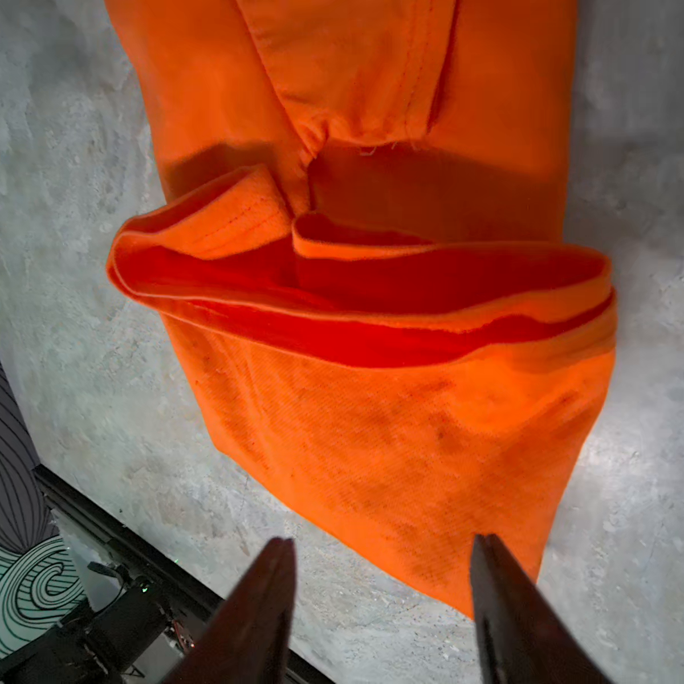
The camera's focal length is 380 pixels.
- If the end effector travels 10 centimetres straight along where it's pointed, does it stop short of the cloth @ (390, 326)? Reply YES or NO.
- NO
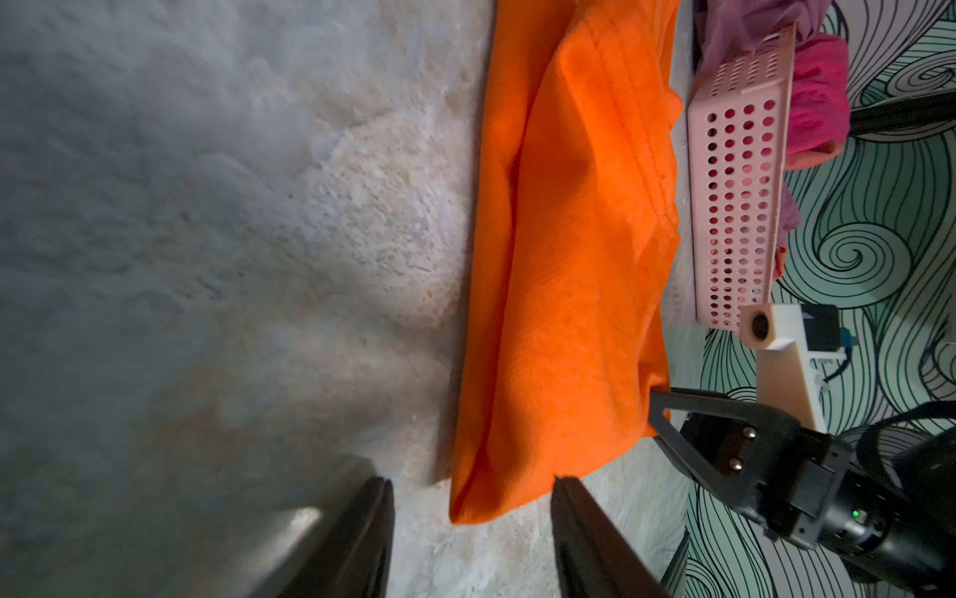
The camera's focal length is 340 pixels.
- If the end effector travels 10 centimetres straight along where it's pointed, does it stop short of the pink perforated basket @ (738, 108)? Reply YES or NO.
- YES
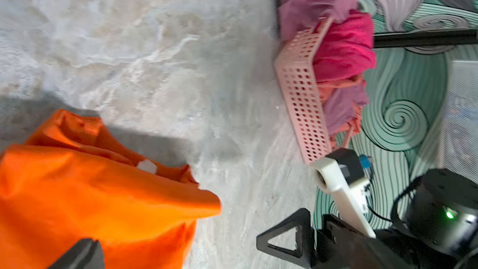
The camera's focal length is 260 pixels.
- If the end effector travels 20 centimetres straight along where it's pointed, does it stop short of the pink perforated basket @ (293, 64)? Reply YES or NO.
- YES
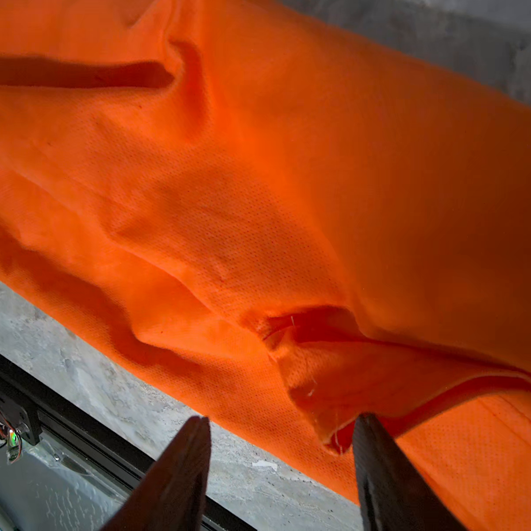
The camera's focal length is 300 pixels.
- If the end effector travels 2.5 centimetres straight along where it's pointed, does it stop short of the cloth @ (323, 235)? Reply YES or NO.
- YES
